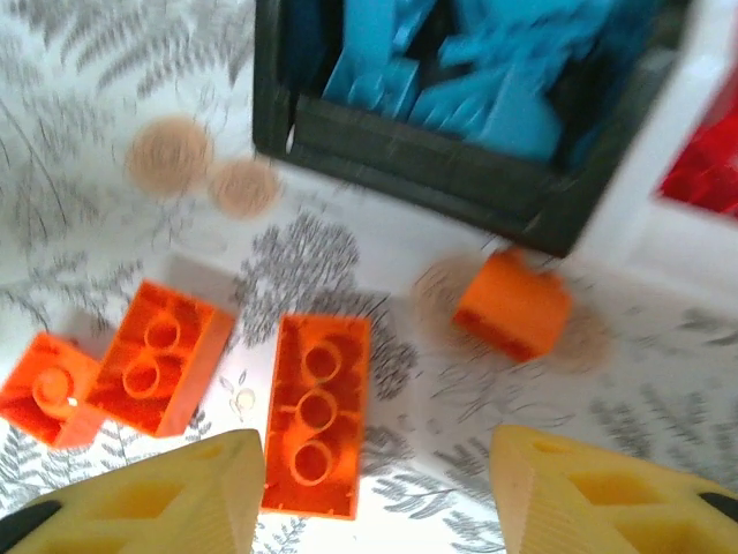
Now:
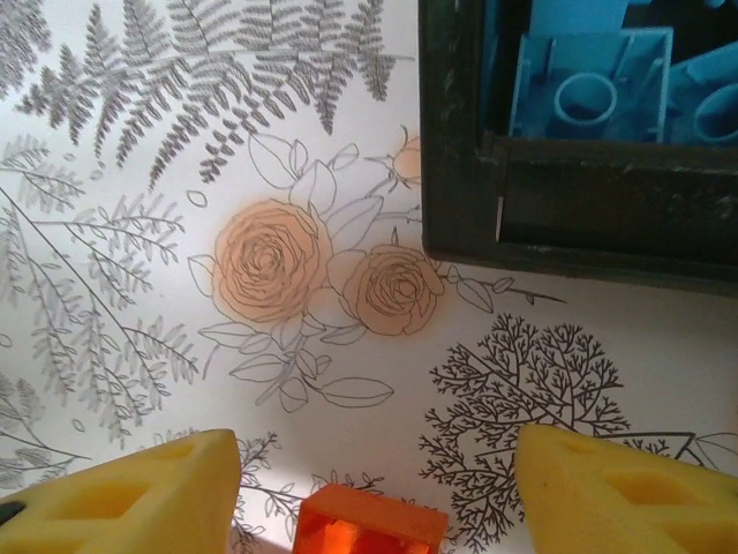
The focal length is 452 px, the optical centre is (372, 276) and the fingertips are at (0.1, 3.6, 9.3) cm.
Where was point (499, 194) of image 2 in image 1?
[290, 124]
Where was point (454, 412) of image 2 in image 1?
[260, 265]
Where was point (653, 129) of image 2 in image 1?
[391, 118]
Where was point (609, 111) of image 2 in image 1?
[375, 104]
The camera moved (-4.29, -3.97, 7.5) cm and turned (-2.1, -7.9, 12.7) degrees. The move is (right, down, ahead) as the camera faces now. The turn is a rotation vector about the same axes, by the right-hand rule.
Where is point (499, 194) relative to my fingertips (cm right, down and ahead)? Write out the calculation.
Same point in image 1: (290, 124)
Lens distortion: small
Without the rotation = (290, 124) rotated by (2.1, 7.9, -12.7) degrees = (319, 124)
Shift in x = 319 − 499 = -180 px
Pixels from centre = 319 − 372 = -53 px
Depth = (focal length × move right − pixels from centre × move ahead) / shift = (452 × (-4.29) − (-53) × 7.5) / (-180) = (-1939.08 − (-397.5)) / (-180) = -1541.58 / (-180) = 8.6 cm
Right of the camera = (x − centre x) × depth / focal length = (499 − 372) × 8.6 / 452 = 2.4 cm
Down from the camera = (y − centre y) × depth / focal length = (194 − 276) × 8.6 / 452 = -1.6 cm
From the fingertips = (right, down, depth) − fingertips = (2.4, -1.6, 8.6) − (0.1, 3.6, 9.3) = (2.3, -5.2, -0.7) cm
If I closed now, would that point be between the fingertips? no
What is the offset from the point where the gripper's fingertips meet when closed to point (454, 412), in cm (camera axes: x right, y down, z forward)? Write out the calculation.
Same point in image 1: (260, 265)
Lens distortion: small
Without the rotation = (260, 265) rotated by (2.1, 7.9, -12.7) degrees = (322, 267)
Shift in y = 267 − 412 = -145 px
Pixels from centre = 267 − 276 = -9 px
Depth = (focal length × move down − pixels from centre × move ahead) / shift = (452 × (-3.97) − (-9) × 7.5) / (-145) = (-1794.44 − (-67.5)) / (-145) = -1726.94 / (-145) = 11.9 cm
Right of the camera = (x − centre x) × depth / focal length = (454 − 372) × 11.9 / 452 = 2.2 cm
Down from the camera = (y − centre y) × depth / focal length = (412 − 276) × 11.9 / 452 = 3.6 cm
From the fingertips = (right, down, depth) − fingertips = (2.2, 3.6, 11.9) − (0.1, 3.6, 9.3) = (2.1, 0.0, 2.6) cm
If I closed now, would that point be between the fingertips? no
